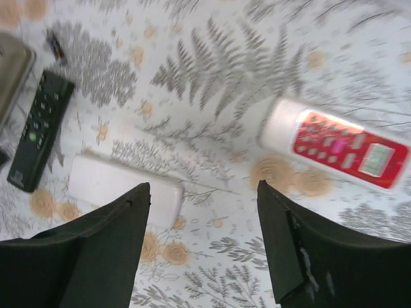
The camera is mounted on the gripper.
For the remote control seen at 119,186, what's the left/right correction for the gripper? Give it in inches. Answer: left by 3.7 inches
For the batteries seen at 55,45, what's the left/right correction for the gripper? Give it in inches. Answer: left by 6.8 inches
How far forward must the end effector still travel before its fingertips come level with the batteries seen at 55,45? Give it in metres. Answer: 0.202 metres
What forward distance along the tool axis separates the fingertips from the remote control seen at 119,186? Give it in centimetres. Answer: 7.2 centimetres
